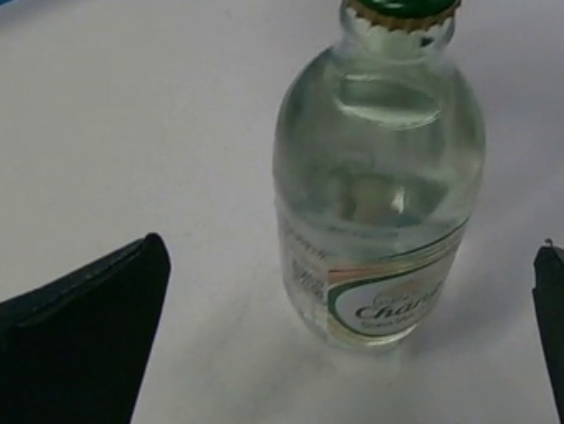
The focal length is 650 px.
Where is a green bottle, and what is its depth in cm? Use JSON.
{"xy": [381, 134], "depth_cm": 15.8}
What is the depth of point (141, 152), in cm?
31.2
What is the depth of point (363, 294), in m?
0.201
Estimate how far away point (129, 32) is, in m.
0.357
